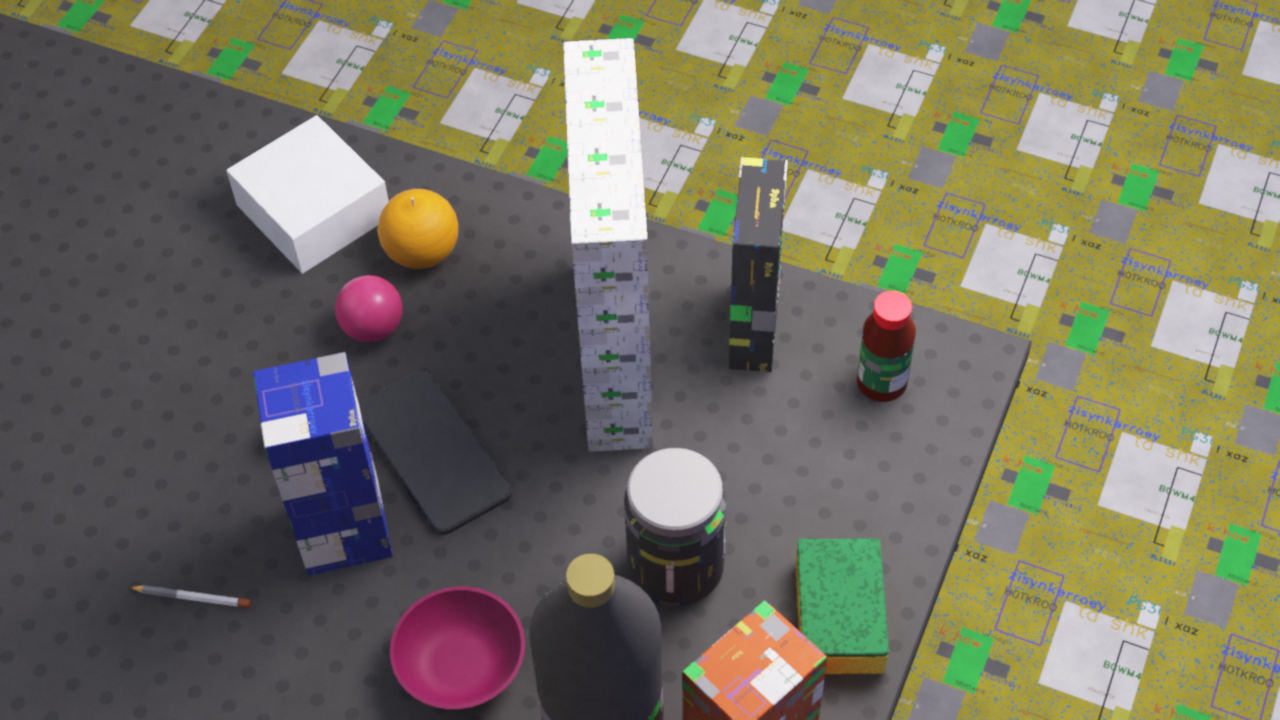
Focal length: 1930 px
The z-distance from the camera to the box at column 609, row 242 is 4.6 feet.
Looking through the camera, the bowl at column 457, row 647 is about 5.0 feet away.
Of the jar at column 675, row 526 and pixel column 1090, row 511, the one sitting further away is pixel column 1090, row 511.
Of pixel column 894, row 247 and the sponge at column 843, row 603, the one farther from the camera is pixel column 894, row 247.
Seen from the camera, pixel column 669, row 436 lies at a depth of 5.4 feet.
